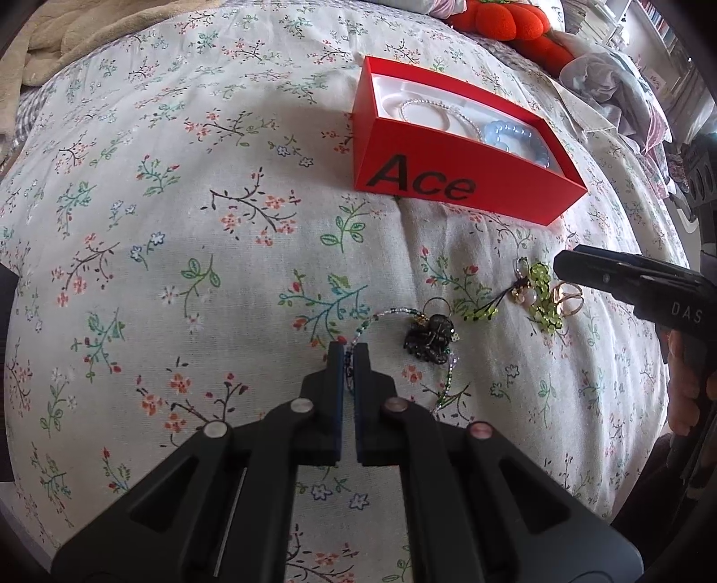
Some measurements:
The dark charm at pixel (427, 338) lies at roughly 13cm from the camera.
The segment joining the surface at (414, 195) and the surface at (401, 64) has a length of 10cm.
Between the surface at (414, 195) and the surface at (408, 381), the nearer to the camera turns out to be the surface at (408, 381).
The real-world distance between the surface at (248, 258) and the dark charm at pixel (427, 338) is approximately 10cm.
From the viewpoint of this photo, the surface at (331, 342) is 12cm away.
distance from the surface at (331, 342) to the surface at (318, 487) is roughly 7cm
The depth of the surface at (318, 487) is 10cm.
